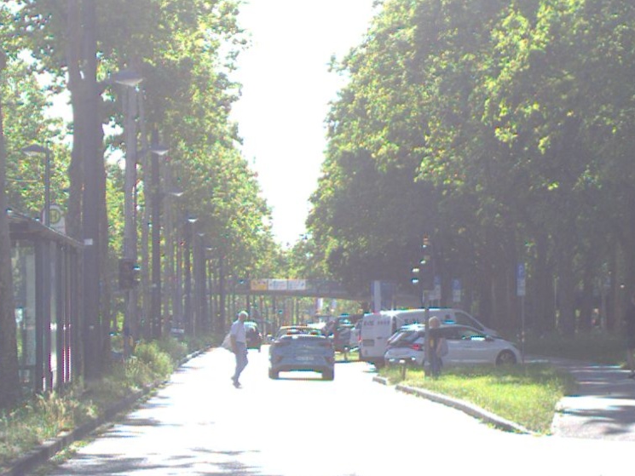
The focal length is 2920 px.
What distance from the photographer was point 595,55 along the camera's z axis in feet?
183

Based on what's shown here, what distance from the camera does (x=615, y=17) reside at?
51780mm

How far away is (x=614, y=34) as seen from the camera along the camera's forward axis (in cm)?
5193

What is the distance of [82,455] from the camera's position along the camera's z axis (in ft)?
103
